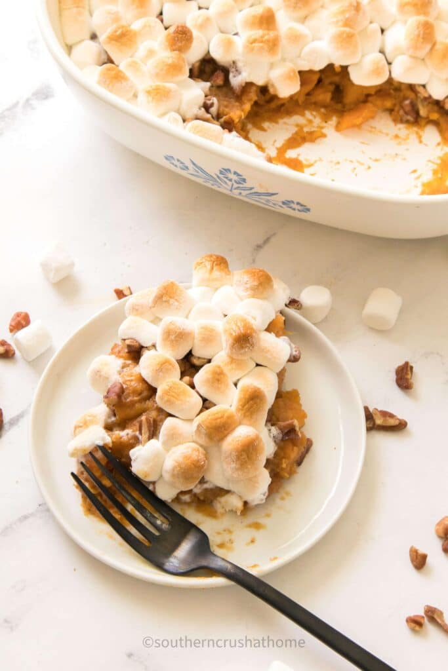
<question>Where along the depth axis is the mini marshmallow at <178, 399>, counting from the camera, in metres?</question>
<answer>0.544 metres</answer>
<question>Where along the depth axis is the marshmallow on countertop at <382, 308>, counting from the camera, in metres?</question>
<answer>0.612 metres</answer>
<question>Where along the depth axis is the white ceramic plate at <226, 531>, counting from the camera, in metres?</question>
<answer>0.546 metres</answer>
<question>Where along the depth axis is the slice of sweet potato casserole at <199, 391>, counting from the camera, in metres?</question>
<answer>0.552 metres</answer>
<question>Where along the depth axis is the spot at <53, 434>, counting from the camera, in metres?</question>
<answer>0.572 metres</answer>
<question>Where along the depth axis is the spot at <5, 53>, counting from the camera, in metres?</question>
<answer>0.749 metres</answer>
